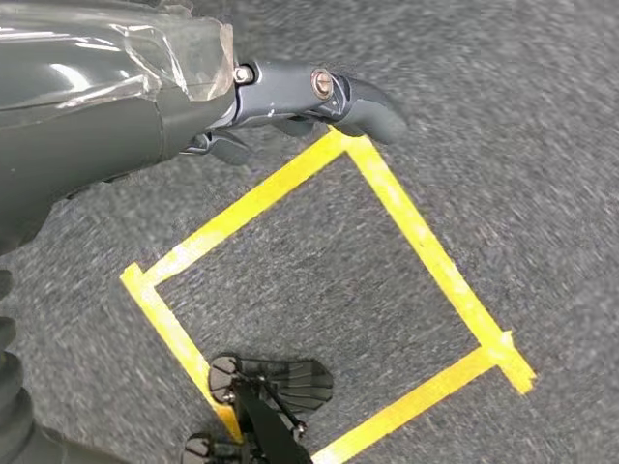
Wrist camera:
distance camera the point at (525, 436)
49.3cm.
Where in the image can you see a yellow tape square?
(429, 252)
